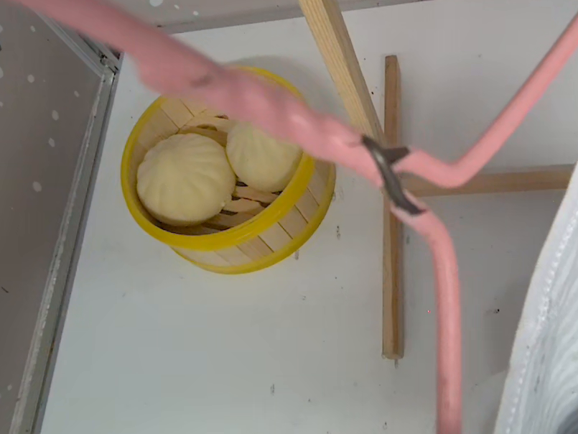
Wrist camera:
Query: What is the distance between the camera and the spot at pixel column 176, row 426?
(1) 15.9 centimetres
(2) 42.3 centimetres
(3) 25.9 centimetres
Result: (2) 42.3 centimetres
Query: So how far away from us is the spot at pixel column 80, row 169 in this picture?
(1) 28.5 centimetres
(2) 62.2 centimetres
Result: (2) 62.2 centimetres
Query: What's the camera's distance to the spot at pixel column 202, row 209?
(1) 25.8 centimetres
(2) 73.8 centimetres
(3) 43.6 centimetres
Result: (3) 43.6 centimetres
Query: So how far away from us is the spot at pixel column 255, row 381 in this picture?
(1) 4.3 centimetres
(2) 9.2 centimetres
(3) 41.4 centimetres
(4) 19.5 centimetres
Result: (3) 41.4 centimetres
Query: How far do you reckon the spot at pixel column 219, row 195 is from the spot at pixel column 176, row 426?
(1) 37.7 centimetres
(2) 17.1 centimetres
Result: (2) 17.1 centimetres
Query: In this picture, how far from the camera is the spot at pixel column 74, row 396?
(1) 114.4 centimetres
(2) 72.8 centimetres
(3) 46.3 centimetres
(4) 29.5 centimetres
Result: (3) 46.3 centimetres
Query: How far into the scene is the spot at pixel column 219, row 195, counting from the camera?
(1) 106.9 centimetres
(2) 28.2 centimetres
(3) 68.6 centimetres
(4) 44.0 centimetres
Result: (4) 44.0 centimetres
